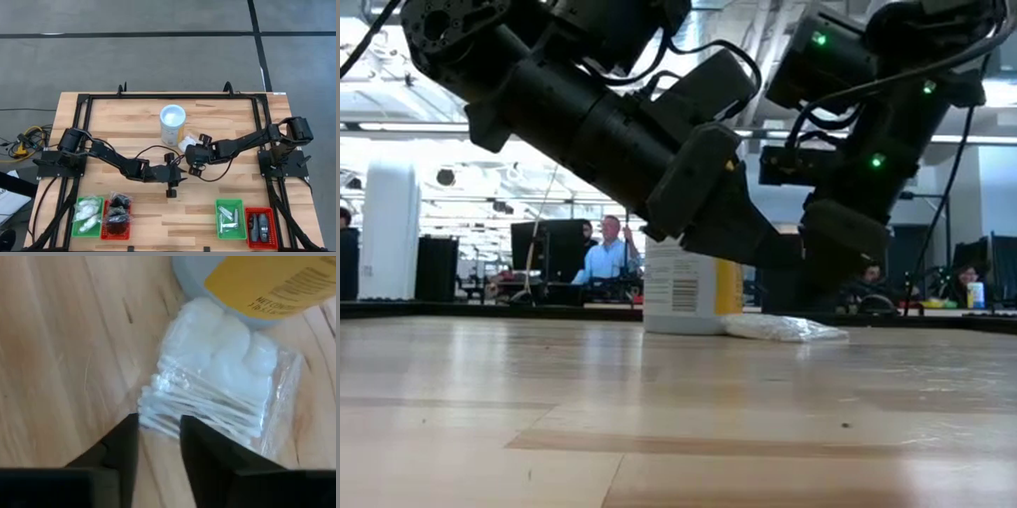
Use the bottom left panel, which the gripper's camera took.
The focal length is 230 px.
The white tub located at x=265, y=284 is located nine centimetres from the end effector's fingertips.
